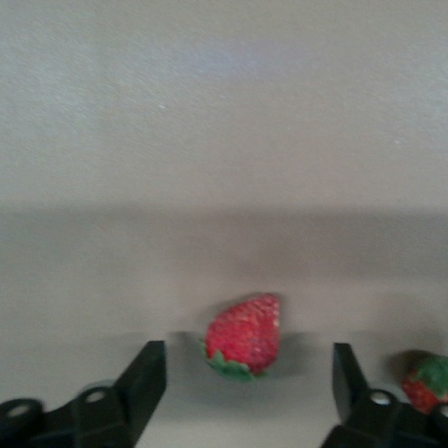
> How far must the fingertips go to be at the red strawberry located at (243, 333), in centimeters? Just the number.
2.6
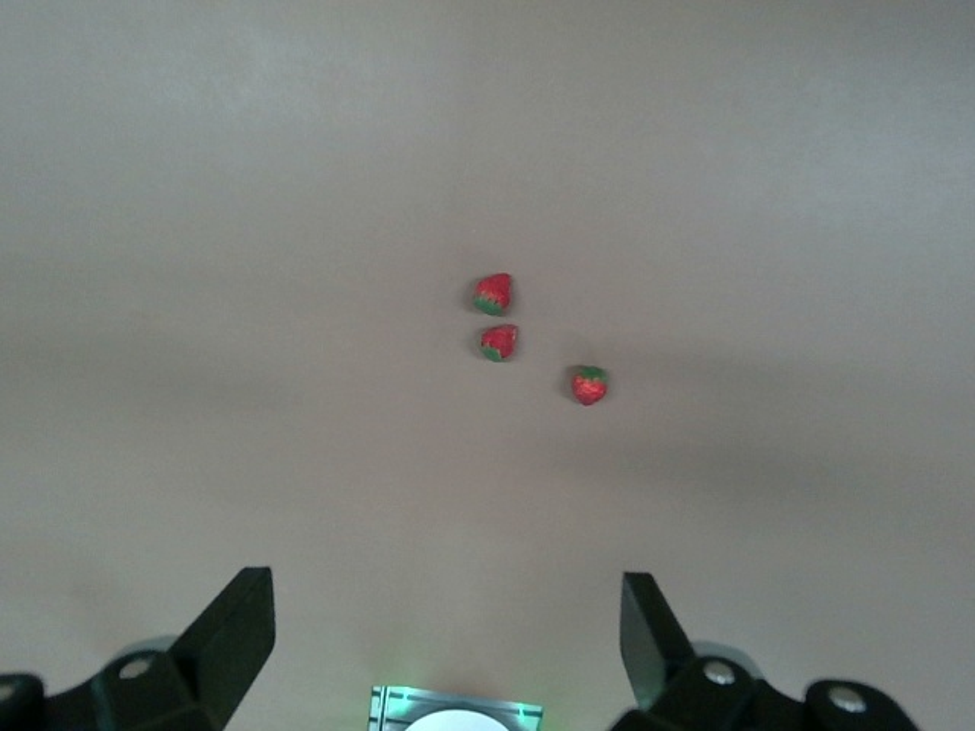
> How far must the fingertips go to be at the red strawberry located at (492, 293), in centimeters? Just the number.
36.1
